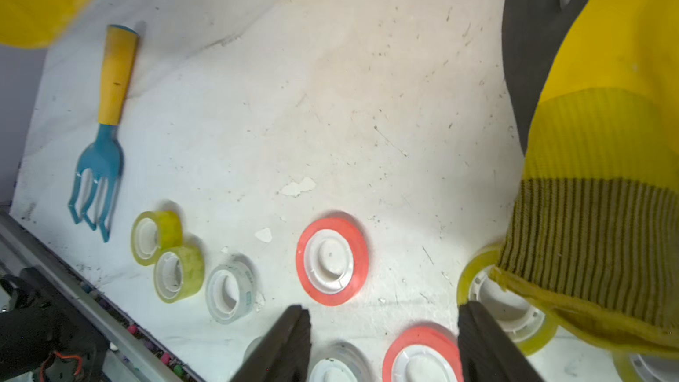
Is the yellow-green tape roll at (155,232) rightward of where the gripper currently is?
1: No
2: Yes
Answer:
1
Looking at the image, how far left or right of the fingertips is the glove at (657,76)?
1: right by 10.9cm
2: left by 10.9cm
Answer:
1
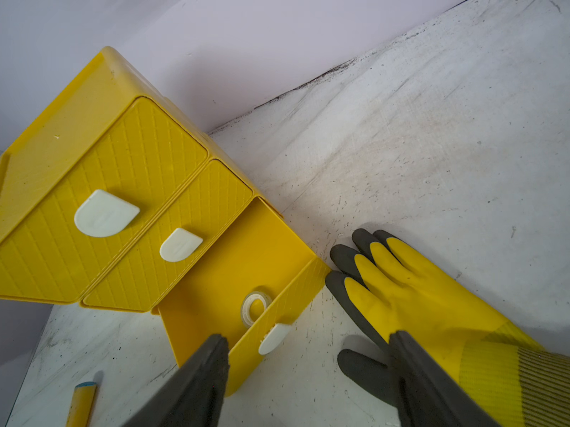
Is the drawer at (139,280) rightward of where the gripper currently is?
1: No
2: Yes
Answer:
1
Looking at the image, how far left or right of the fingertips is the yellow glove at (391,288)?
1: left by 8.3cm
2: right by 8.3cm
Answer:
2
